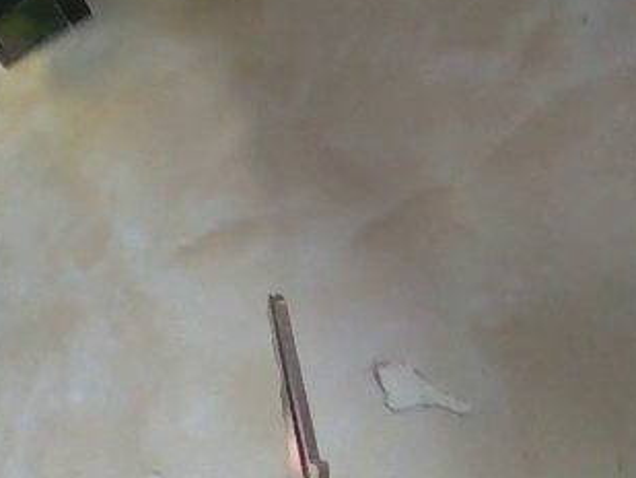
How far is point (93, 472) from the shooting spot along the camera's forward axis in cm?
15.5

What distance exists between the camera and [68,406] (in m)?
0.163

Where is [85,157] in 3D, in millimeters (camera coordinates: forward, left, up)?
(178, 51, 18)

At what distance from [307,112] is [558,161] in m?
0.048

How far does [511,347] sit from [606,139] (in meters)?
0.031

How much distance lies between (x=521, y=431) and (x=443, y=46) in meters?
0.061

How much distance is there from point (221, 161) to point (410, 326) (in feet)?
0.173

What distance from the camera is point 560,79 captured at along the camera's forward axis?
4.59 inches

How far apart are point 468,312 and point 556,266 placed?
1.4cm

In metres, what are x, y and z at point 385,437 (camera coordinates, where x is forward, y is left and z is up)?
(0.120, -0.010, -0.030)

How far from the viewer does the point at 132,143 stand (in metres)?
0.170

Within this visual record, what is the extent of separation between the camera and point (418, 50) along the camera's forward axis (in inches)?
5.21

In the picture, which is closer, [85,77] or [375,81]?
[375,81]

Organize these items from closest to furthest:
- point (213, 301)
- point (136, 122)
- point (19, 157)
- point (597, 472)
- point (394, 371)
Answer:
point (597, 472), point (394, 371), point (213, 301), point (136, 122), point (19, 157)

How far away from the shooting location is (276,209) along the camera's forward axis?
0.467ft

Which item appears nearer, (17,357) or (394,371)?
(394,371)

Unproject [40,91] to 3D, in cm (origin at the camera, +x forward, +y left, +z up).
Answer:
(19.4, 6.6, 3.5)

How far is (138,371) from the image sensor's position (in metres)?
0.154

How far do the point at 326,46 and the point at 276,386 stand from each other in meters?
0.060

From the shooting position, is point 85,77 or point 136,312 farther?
point 85,77

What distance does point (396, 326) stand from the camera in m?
0.123

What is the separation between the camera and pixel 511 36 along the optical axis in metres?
0.123

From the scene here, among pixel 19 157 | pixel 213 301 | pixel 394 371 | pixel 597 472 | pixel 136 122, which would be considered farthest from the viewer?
pixel 19 157
